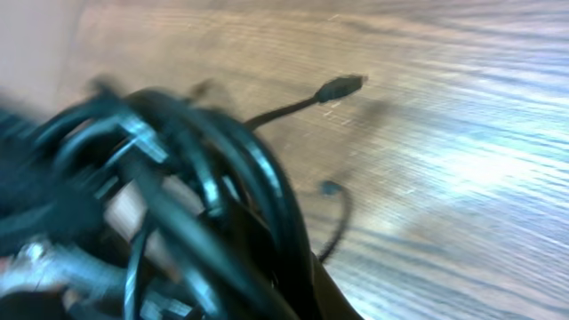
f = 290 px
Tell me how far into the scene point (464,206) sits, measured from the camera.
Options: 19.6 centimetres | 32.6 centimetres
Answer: 19.6 centimetres
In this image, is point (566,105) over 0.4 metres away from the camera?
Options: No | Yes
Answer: No
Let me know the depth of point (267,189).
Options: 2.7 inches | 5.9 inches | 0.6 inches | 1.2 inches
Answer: 2.7 inches
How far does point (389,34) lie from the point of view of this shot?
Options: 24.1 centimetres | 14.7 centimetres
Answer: 24.1 centimetres
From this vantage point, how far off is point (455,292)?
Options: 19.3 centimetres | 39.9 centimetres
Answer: 19.3 centimetres
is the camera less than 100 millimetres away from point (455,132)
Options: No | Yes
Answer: No
